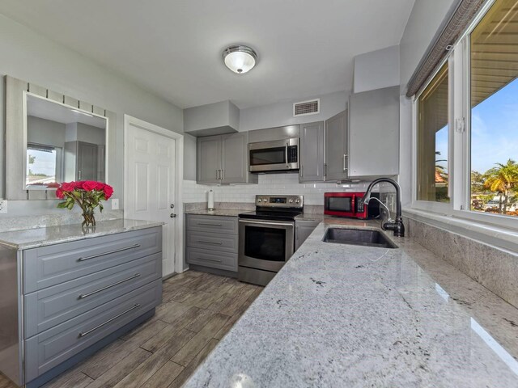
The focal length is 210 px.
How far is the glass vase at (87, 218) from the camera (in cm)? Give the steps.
Edge pixels: (88, 209), (88, 227)
Physical size ≈ 15.5 cm
Size in the image = 227 - 209 = 18 px
Depth = focal length · physical size / size in the image = 210 · 15.5 / 18 = 180.8 cm
